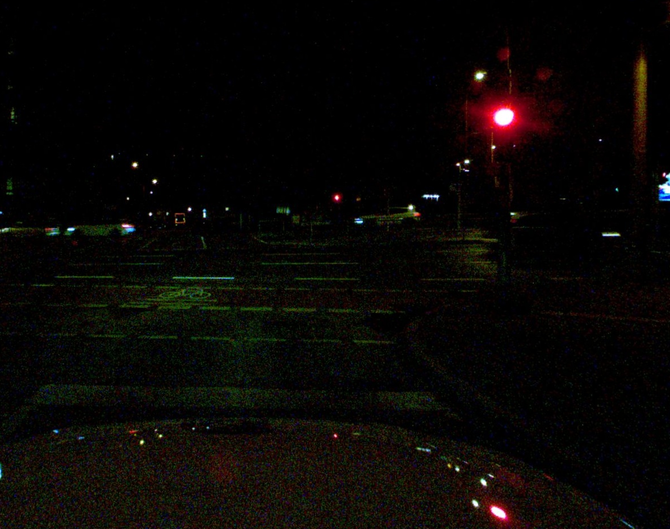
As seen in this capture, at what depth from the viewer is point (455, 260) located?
18.2 m

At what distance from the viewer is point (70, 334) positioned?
6555 mm

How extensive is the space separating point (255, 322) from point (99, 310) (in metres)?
2.66

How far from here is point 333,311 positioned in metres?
9.12

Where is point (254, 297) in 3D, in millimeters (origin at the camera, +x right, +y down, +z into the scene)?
(-1528, 615, 10307)

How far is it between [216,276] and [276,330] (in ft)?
21.4

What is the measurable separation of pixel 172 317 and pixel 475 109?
4789 cm

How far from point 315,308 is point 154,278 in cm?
522

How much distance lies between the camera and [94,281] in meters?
11.9

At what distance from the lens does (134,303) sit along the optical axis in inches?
357

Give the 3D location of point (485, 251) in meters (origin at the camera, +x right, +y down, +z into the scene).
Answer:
(4.97, -0.50, 20.57)

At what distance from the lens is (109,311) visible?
8.41m

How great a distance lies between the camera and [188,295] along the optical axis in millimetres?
10206

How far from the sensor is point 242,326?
767 centimetres

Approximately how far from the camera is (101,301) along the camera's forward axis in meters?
9.23

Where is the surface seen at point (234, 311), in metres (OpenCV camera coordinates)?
(-1.62, 0.75, 8.75)
